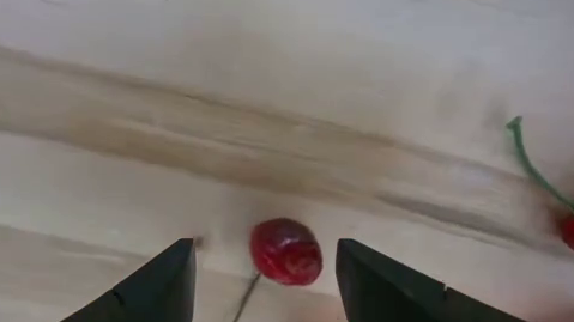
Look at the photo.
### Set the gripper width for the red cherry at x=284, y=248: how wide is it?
2.2 centimetres

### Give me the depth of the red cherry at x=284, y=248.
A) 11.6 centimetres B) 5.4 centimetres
A) 11.6 centimetres

